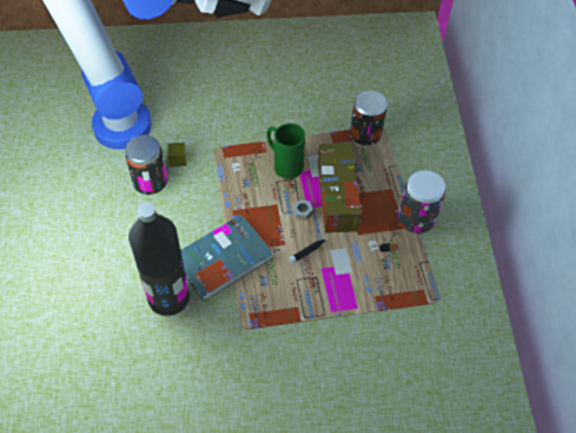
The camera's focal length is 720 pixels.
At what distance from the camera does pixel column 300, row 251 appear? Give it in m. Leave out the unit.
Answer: 1.51
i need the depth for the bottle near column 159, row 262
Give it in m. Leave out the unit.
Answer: 1.26
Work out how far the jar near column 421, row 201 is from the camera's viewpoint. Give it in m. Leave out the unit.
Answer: 1.46
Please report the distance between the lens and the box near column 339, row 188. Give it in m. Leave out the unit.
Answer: 1.53
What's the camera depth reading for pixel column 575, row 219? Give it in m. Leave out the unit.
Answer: 1.27
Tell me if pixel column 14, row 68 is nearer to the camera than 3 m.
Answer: yes
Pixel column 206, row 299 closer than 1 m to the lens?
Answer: no
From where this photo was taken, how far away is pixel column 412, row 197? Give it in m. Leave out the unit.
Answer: 1.47
